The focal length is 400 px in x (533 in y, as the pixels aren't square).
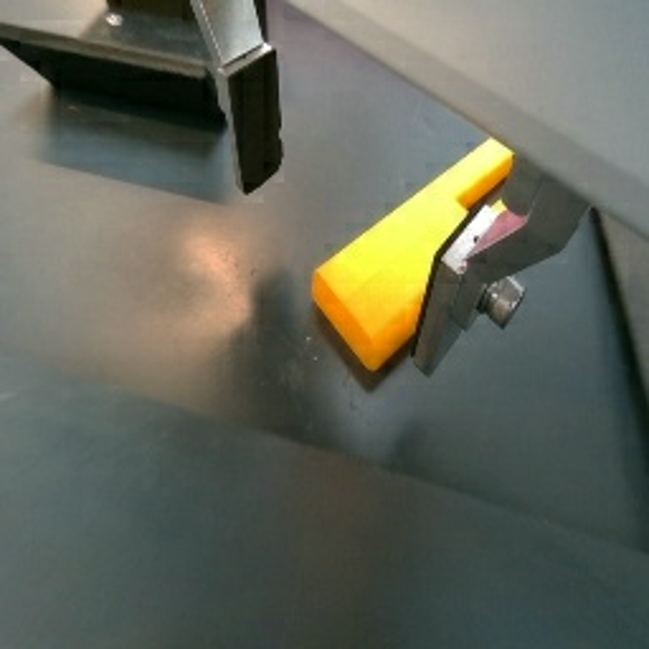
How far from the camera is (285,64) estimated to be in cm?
26.9

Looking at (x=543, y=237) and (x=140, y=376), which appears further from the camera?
(x=140, y=376)

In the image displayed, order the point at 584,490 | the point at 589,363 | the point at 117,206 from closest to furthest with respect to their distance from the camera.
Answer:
the point at 584,490 → the point at 589,363 → the point at 117,206

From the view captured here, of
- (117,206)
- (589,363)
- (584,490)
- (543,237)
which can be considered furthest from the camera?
(117,206)

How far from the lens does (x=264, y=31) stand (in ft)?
0.897

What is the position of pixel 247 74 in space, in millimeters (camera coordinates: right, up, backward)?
(-27, 72, -151)

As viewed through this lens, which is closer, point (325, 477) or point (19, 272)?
point (325, 477)

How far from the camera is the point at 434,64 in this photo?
0.068 metres

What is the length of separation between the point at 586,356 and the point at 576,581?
8.7 centimetres

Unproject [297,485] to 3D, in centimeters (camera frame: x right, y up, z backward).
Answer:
(-0.6, -3.5, -11.5)

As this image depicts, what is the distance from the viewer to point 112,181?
207 mm

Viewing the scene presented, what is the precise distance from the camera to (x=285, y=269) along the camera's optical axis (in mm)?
183

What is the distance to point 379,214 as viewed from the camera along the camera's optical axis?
204 mm

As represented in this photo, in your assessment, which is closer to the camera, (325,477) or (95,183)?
(325,477)

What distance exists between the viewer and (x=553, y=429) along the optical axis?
0.152 m

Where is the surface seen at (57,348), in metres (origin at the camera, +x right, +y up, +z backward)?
(-0.105, -0.007, -0.158)

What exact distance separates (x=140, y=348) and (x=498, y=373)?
0.480ft

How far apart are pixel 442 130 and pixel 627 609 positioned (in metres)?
0.200

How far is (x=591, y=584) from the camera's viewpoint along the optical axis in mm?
107

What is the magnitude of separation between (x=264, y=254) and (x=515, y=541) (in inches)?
5.18

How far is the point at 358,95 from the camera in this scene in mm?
256

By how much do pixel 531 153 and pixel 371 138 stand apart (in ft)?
0.591
